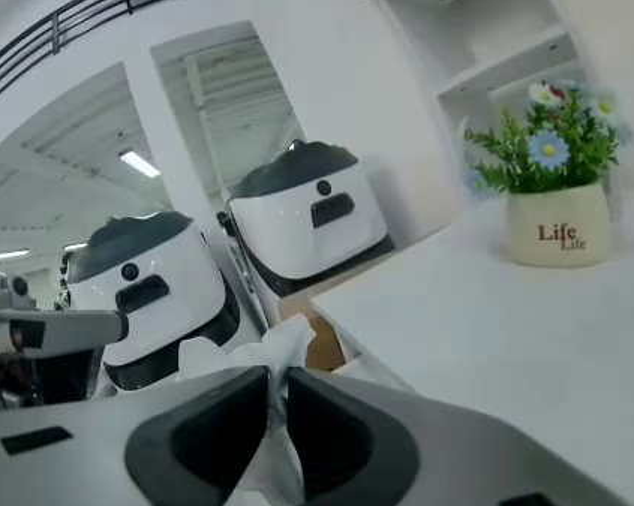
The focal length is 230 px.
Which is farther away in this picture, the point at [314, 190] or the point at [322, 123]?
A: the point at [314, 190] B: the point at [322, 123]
B
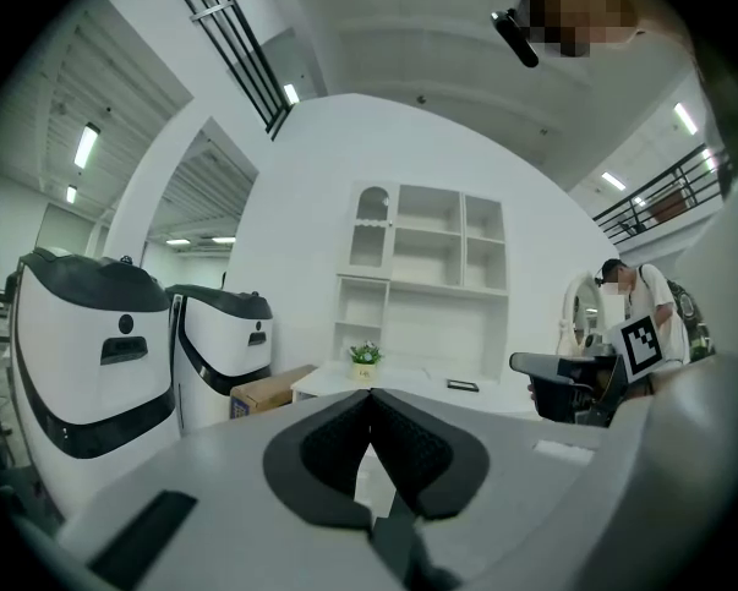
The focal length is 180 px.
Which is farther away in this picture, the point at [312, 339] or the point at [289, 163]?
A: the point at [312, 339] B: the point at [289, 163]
B
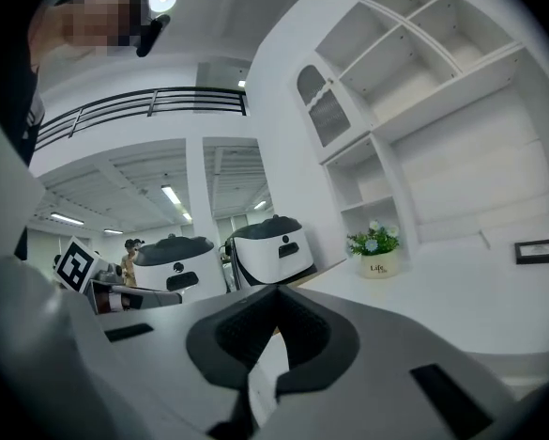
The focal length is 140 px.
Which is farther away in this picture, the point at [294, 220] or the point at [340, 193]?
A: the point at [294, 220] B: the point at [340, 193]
A
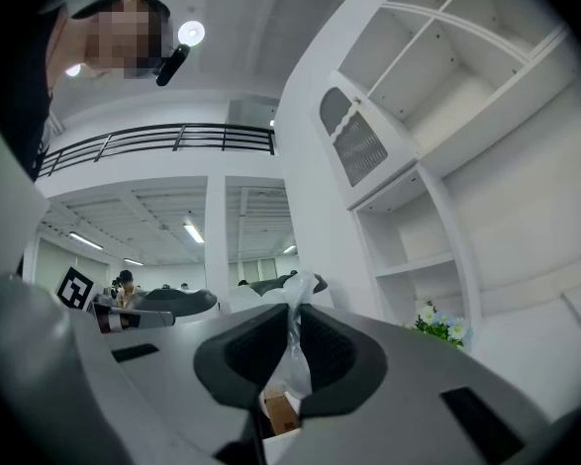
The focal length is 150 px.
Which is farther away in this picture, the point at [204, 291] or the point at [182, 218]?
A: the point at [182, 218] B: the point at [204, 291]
A
